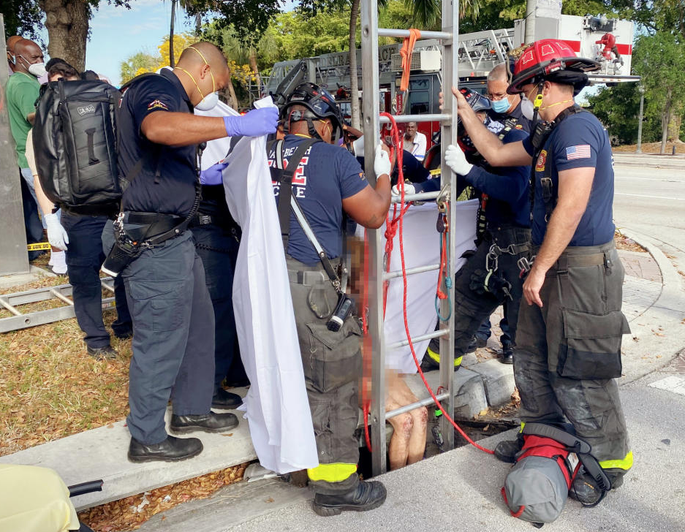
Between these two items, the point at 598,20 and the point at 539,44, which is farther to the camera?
the point at 598,20

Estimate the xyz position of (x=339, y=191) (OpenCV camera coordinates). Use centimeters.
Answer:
(-1, -34, 280)

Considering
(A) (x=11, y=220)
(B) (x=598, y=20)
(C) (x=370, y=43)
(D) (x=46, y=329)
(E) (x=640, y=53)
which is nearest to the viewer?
(C) (x=370, y=43)

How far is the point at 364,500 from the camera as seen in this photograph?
284 centimetres

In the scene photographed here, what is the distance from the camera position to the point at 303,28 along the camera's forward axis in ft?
135

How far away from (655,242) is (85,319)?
8139mm

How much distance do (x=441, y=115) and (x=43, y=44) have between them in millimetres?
20652

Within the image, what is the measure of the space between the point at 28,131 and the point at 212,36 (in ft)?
55.9

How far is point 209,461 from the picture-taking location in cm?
314

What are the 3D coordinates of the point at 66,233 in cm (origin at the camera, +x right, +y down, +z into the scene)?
(-208, -25, 459)

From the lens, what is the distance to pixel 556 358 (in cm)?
298

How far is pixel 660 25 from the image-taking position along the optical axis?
32.3 metres

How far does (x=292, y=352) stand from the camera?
112 inches

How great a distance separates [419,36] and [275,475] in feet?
7.99

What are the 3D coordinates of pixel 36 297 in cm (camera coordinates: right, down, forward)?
(-290, 30, 578)

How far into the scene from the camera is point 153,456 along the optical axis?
3020mm

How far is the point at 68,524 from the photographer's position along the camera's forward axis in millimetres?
1765

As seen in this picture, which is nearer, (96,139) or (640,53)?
(96,139)

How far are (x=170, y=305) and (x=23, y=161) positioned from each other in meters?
4.50

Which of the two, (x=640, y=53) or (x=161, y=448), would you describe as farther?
(x=640, y=53)

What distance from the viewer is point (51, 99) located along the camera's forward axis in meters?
2.94

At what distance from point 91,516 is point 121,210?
1.47 metres

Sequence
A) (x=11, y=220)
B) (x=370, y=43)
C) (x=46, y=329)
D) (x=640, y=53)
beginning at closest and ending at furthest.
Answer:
1. (x=370, y=43)
2. (x=46, y=329)
3. (x=11, y=220)
4. (x=640, y=53)
